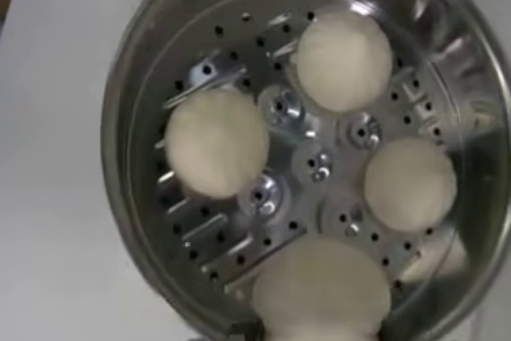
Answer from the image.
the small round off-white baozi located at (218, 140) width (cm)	7
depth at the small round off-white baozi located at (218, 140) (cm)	31
